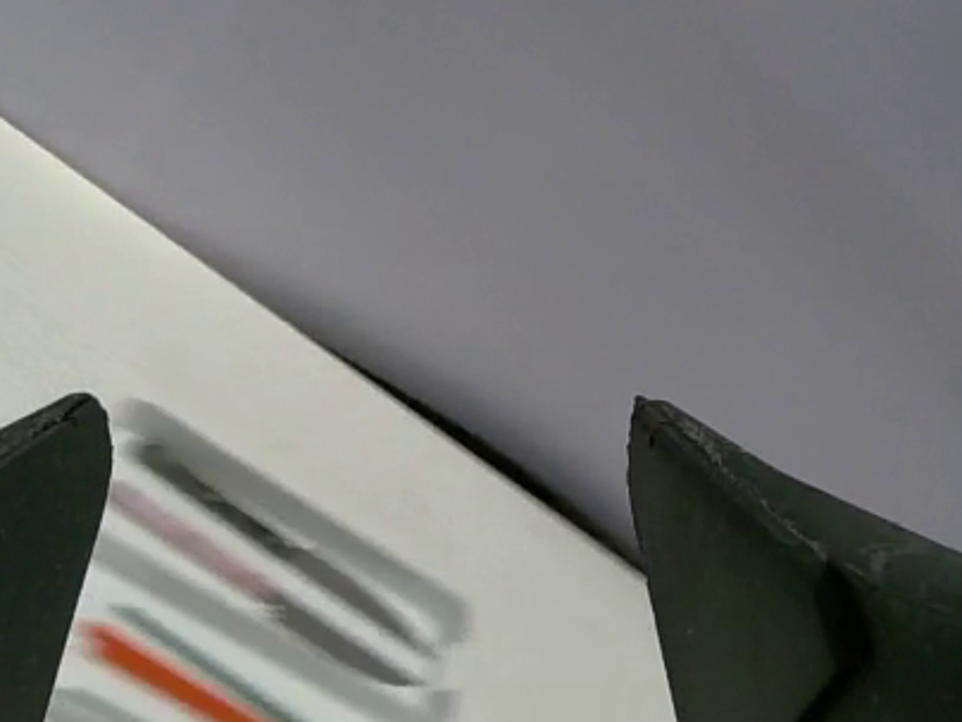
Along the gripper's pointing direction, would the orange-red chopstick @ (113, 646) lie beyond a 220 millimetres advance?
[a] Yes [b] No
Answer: b
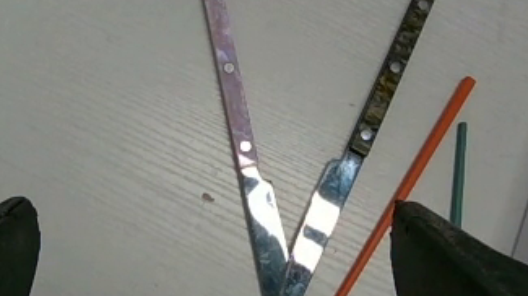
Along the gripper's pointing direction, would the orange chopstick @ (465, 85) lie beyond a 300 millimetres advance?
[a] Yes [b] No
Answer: b
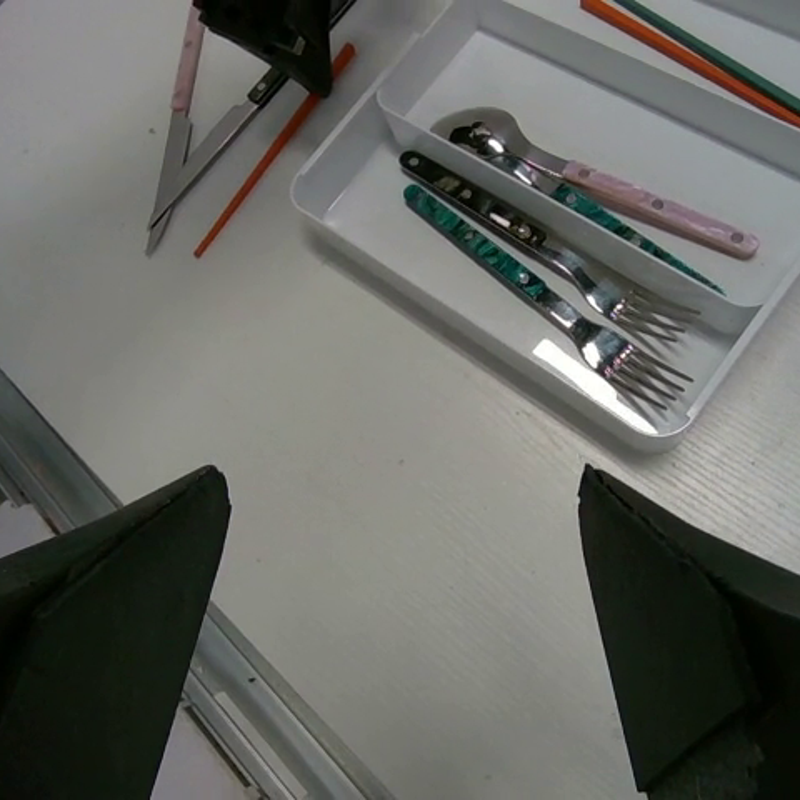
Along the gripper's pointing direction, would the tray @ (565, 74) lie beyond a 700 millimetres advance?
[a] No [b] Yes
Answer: a
